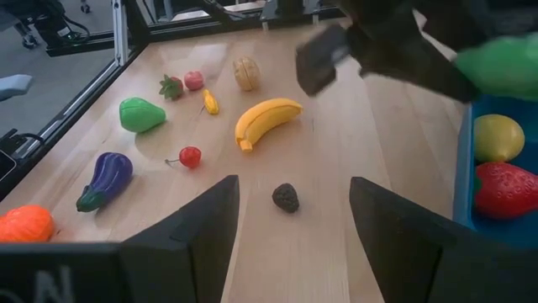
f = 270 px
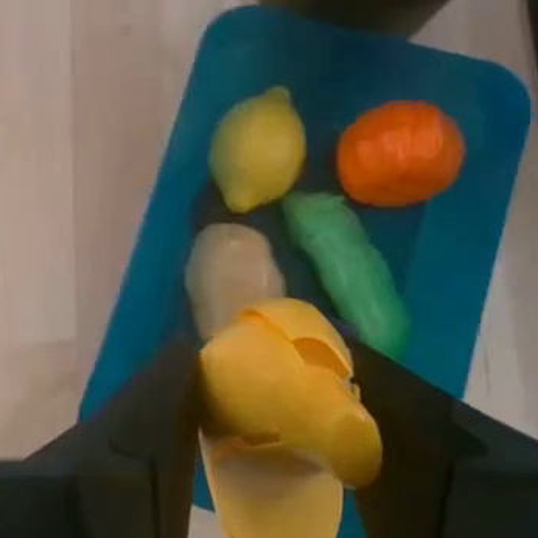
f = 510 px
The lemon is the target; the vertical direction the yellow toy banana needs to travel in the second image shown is up.
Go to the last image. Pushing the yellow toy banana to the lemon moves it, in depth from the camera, farther
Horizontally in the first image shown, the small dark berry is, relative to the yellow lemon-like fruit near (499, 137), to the left.
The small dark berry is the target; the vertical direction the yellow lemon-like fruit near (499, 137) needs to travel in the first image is down.
